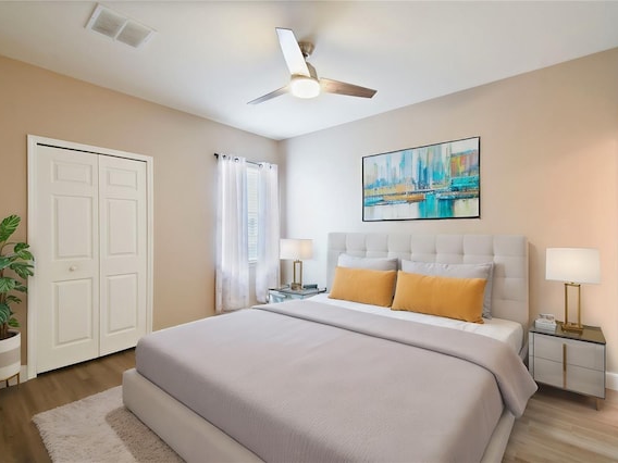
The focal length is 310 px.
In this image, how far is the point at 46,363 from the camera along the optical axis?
2.84 meters

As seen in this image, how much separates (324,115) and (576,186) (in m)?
2.67

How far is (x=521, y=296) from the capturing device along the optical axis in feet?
8.61

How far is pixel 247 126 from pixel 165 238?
1848 millimetres

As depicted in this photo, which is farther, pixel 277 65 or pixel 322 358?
pixel 277 65

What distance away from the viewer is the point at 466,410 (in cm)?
125

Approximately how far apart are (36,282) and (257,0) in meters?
2.94

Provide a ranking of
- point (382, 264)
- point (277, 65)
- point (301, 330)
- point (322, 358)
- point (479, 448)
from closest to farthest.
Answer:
point (479, 448) < point (322, 358) < point (301, 330) < point (277, 65) < point (382, 264)

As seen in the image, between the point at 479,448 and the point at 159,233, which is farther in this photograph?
the point at 159,233

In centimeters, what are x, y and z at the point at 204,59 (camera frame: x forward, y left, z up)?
(260, 88, 145)

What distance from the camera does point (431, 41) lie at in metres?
2.30

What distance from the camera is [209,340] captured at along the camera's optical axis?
2.05 m

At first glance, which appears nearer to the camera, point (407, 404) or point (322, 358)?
point (407, 404)

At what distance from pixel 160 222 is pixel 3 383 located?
1871 millimetres

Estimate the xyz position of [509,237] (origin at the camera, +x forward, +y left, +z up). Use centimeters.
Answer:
(270, -180, -5)

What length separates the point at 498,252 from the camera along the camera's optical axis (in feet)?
9.02

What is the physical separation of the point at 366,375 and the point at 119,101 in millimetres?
3532

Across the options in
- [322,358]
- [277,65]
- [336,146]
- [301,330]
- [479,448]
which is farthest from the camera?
[336,146]

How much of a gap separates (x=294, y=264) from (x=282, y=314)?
160 cm

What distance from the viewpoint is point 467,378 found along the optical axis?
1.49 metres

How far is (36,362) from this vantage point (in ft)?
9.12

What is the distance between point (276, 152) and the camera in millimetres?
4904

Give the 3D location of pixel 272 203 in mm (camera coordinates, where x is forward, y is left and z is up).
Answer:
(4647, 545, 420)
